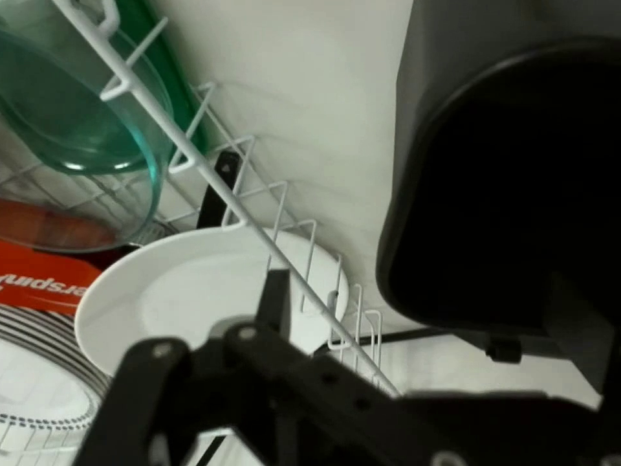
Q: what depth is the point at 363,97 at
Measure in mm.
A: 303 millimeters
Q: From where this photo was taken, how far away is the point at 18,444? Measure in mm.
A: 644 millimeters
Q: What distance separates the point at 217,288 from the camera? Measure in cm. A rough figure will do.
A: 42 centimeters
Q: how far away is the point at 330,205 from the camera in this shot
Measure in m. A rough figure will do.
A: 0.38 meters
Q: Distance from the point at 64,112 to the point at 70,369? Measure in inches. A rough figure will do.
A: 10 inches
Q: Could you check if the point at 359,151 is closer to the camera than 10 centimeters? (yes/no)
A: no
